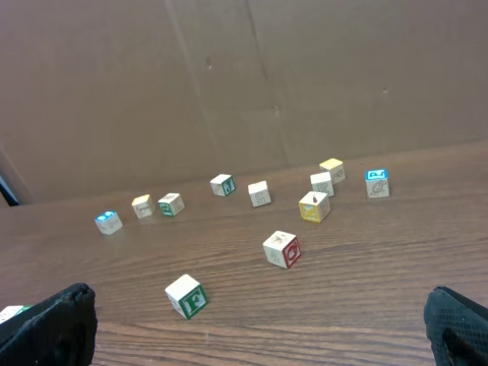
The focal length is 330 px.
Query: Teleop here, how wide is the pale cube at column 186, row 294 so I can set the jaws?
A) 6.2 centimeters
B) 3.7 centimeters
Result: B
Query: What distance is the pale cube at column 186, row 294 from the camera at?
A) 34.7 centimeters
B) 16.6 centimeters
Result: A
